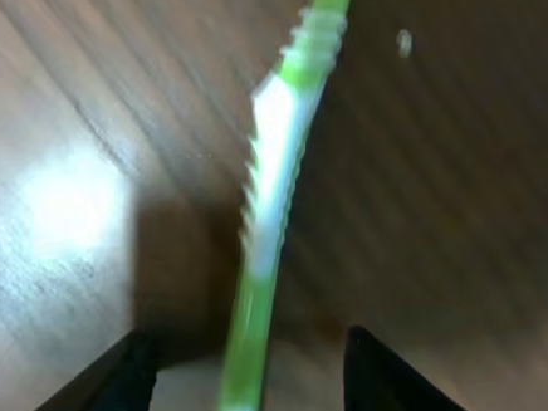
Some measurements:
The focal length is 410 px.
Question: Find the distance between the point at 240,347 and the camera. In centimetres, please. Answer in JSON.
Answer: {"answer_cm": 9.3}

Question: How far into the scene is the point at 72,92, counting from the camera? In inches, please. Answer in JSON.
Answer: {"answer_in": 3.0}

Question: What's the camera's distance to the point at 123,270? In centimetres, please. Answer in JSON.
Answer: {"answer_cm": 8.8}

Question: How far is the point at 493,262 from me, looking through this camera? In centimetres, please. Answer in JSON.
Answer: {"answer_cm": 10.0}

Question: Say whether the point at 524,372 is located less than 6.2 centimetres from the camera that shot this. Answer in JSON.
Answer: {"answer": false}

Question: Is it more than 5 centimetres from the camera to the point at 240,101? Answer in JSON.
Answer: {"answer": true}

